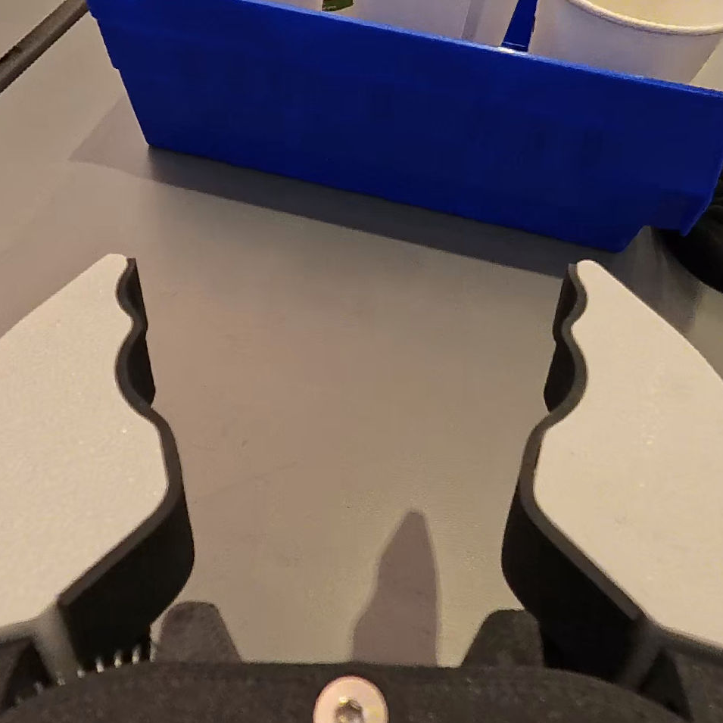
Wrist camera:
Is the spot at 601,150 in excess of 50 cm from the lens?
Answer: no
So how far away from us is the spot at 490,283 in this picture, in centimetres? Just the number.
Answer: 29.3
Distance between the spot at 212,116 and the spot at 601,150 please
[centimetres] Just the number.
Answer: 18.6
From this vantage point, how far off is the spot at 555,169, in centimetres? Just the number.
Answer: 26.7
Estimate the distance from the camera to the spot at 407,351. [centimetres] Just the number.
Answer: 27.0
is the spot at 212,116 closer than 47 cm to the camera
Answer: yes
